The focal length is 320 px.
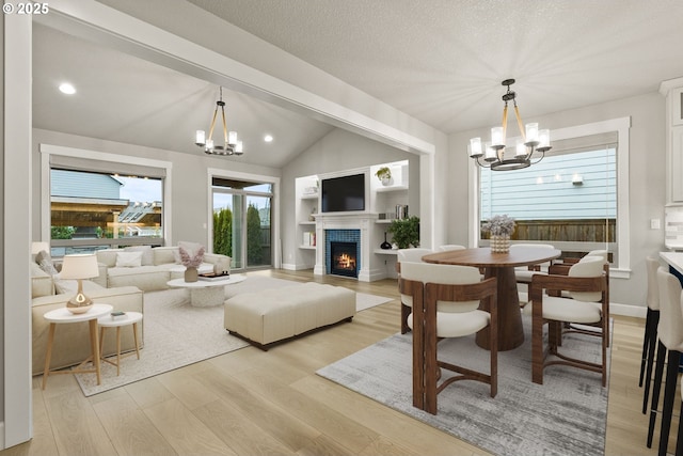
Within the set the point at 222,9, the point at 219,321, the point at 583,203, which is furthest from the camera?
the point at 583,203

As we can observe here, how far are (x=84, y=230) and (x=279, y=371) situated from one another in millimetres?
5321

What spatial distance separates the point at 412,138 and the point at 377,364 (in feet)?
10.9

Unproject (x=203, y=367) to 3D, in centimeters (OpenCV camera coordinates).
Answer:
(-108, 109, 251)

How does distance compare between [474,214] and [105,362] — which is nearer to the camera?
[105,362]

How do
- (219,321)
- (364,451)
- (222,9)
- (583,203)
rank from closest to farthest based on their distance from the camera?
(364,451) → (222,9) → (219,321) → (583,203)

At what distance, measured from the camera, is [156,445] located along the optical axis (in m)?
1.62

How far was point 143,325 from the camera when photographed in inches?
127

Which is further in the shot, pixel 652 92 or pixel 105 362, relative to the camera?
pixel 652 92

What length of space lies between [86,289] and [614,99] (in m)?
6.79

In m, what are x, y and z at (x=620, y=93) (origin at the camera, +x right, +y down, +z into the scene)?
(3.40, -1.64, 3.92)

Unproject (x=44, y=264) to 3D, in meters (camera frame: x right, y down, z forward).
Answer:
(-3.40, 0.41, 3.68)

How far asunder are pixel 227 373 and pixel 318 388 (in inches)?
28.9

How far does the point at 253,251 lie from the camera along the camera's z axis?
8.11 meters

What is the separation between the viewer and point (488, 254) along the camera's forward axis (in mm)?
3025

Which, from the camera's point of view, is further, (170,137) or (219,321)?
(170,137)

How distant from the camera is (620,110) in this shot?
13.4ft

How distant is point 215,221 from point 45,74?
3836 millimetres

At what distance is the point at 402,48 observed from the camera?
298 cm

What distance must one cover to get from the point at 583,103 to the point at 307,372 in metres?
4.73

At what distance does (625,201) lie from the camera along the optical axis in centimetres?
404

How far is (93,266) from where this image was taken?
2283 mm

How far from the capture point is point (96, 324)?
7.43ft
